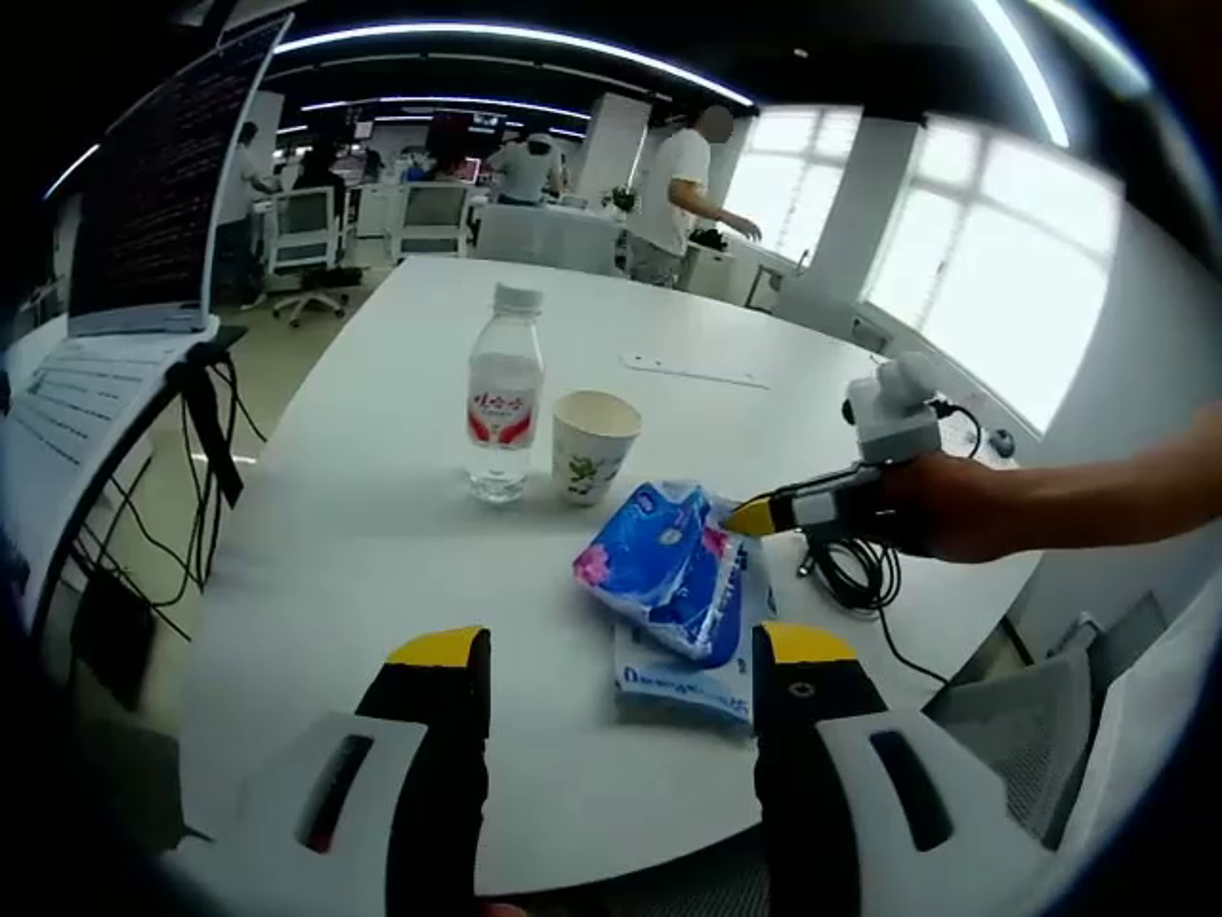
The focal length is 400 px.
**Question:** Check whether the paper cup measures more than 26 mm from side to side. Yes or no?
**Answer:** yes

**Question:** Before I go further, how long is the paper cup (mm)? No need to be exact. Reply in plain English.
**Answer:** It comes to about 96 mm.

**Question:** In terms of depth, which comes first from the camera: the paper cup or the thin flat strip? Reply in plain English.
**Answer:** Closer: the paper cup

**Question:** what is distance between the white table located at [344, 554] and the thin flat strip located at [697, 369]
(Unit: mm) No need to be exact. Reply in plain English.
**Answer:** I get 587 mm.

